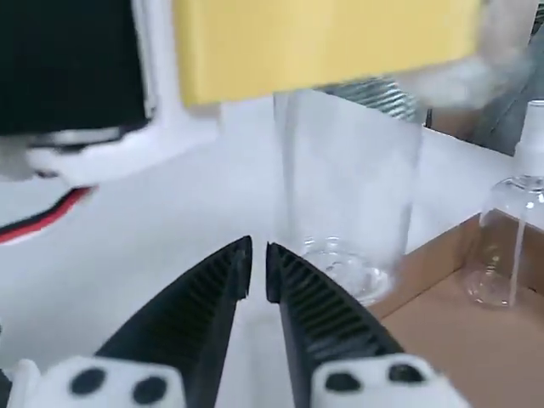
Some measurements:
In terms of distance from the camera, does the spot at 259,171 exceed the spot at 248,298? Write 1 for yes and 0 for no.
1
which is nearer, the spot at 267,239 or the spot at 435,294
The spot at 435,294
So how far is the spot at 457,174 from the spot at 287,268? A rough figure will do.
Approximately 47 centimetres
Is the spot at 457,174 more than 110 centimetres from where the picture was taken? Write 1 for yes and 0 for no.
0
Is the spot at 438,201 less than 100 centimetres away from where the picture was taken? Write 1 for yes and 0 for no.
1
